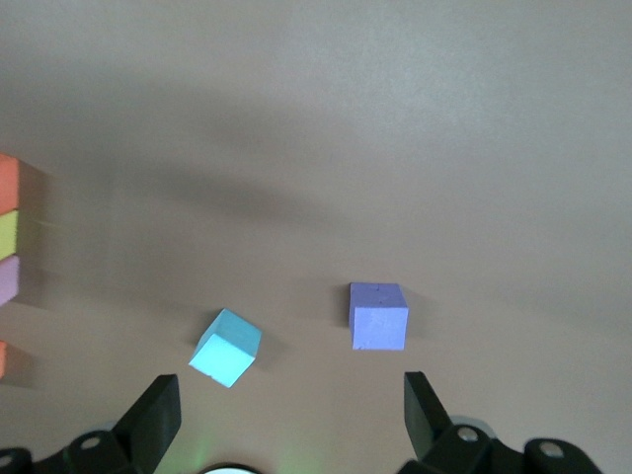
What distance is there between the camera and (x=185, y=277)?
493mm

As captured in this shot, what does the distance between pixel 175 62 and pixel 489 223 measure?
1.309 ft

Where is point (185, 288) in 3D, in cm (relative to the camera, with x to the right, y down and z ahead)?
(-17.4, 6.6, 49.8)

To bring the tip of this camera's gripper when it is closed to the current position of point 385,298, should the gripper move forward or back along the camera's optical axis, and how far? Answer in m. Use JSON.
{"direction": "forward", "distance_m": 0.295}

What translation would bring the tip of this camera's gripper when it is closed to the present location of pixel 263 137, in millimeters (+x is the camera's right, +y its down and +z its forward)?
(-51, -173, 264)

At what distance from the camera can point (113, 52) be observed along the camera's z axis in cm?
39.8

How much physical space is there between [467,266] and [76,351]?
550mm

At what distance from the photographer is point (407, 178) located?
1.448 feet

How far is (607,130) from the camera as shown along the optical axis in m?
0.42

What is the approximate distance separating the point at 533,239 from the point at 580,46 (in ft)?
0.70

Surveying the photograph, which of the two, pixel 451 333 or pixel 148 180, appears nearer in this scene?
pixel 148 180

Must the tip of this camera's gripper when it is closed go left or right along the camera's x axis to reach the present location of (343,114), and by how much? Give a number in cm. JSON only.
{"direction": "right", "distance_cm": 3.8}

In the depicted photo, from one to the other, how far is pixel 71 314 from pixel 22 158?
0.21 meters

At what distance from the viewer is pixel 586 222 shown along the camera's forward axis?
1.499ft

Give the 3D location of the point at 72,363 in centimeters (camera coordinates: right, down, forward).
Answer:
(-35.5, 18.1, 54.7)

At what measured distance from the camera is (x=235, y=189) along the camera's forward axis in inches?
17.67

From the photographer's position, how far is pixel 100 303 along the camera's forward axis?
51.0cm

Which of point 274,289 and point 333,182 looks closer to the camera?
point 333,182

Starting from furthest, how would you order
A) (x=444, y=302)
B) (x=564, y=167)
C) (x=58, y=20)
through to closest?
(x=444, y=302)
(x=564, y=167)
(x=58, y=20)

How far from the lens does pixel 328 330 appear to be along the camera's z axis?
518 mm

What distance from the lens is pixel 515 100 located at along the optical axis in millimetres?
409

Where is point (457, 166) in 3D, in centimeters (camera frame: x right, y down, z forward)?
(15.9, -8.2, 43.5)

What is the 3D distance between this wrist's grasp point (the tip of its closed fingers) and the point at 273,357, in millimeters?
392

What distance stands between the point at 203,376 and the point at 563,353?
0.51m

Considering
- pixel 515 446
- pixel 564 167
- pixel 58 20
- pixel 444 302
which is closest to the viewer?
pixel 58 20

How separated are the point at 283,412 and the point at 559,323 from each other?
1.340 ft

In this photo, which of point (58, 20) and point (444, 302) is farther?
point (444, 302)
